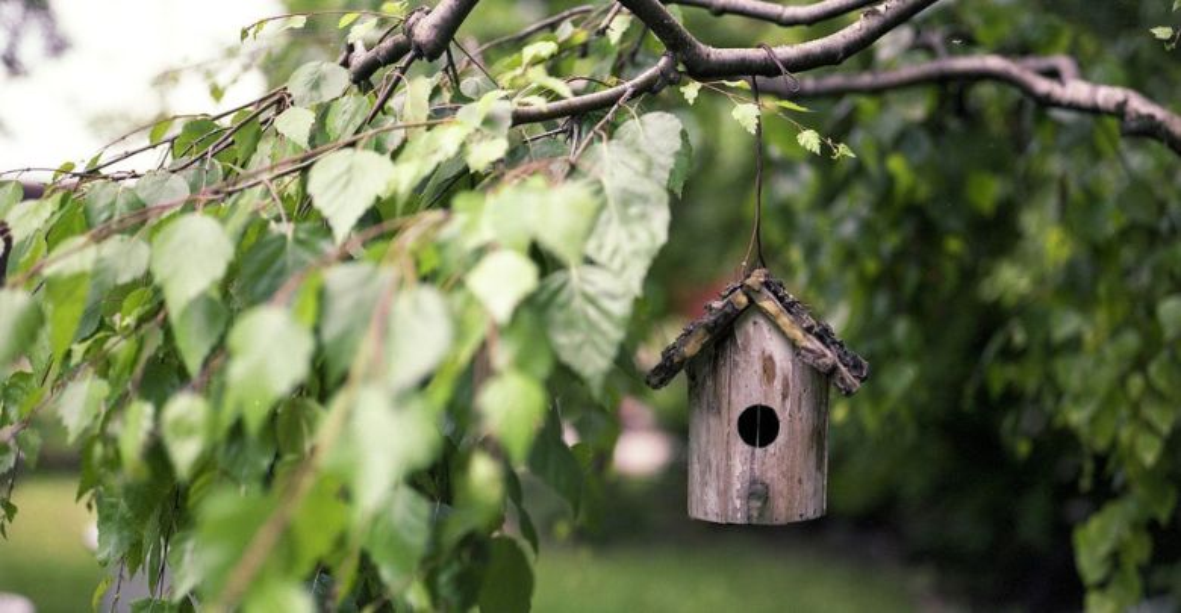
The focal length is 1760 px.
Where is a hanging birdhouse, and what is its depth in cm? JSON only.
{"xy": [757, 404], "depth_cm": 124.7}
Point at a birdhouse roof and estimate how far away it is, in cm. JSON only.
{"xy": [783, 320], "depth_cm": 121.7}
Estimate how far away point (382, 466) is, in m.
0.791
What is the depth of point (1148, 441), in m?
1.736
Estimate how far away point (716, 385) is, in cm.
125.8
